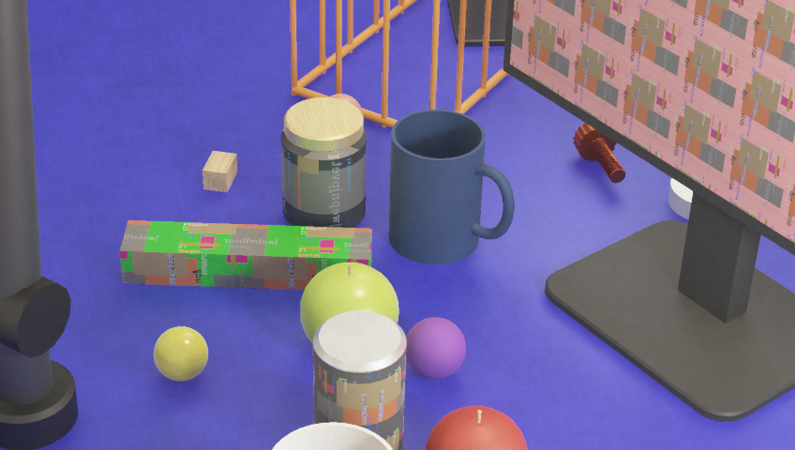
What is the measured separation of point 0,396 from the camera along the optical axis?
1.209m

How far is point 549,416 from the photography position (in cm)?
126.1

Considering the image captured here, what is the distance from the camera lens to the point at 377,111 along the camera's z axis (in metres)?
1.616

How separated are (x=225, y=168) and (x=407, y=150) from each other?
0.692ft

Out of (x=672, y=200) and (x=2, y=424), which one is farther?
(x=672, y=200)

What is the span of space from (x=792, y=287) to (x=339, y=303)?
1.339 feet

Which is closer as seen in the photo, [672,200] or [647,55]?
[647,55]

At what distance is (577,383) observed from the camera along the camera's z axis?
1.292m

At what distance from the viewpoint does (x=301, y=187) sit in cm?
141.3

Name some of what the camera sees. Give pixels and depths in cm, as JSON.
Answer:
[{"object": "block", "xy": [219, 171], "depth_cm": 148.7}, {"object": "box", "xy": [236, 253], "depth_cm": 136.1}]

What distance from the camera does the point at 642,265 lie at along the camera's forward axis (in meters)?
1.403

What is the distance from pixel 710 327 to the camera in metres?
1.337

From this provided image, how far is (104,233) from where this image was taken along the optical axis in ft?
4.726

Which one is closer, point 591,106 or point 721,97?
point 721,97

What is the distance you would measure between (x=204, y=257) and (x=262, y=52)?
399 millimetres

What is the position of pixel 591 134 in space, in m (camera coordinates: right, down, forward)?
(0.182, -0.085, 1.531)

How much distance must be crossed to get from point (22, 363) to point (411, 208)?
0.368 m

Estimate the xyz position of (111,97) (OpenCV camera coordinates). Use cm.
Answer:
(-28.7, -12.8, 162.7)
